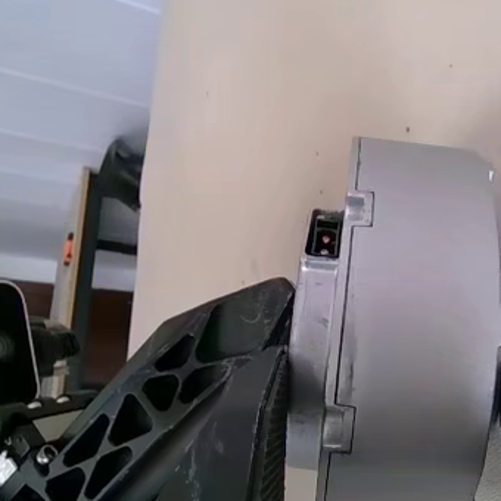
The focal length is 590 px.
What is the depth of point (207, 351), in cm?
11.5
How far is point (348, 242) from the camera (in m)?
0.091
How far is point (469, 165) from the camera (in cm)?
10.3
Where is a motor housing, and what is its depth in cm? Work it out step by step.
Pixel: (408, 355)
Endpoints: (290, 346), (498, 369)
Size in pixels = sqrt((498 - 290)^2 + (369 - 346)^2) = 209 px
Real size: about 3.1 cm
Depth = focal length * real size / size in pixels = 590 * 3.1 / 209 = 8.8 cm
